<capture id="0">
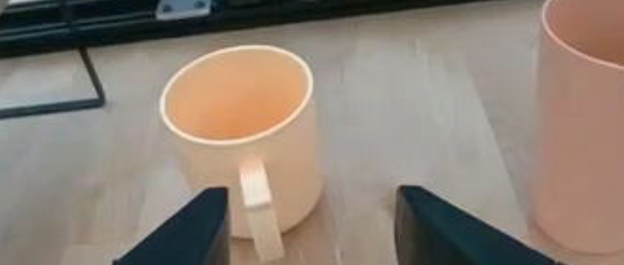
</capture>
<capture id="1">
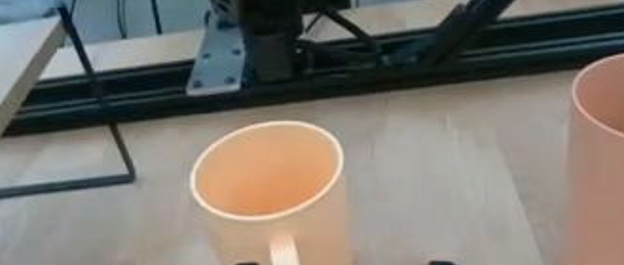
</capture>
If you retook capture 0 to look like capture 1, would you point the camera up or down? up
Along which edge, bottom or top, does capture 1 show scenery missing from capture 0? top
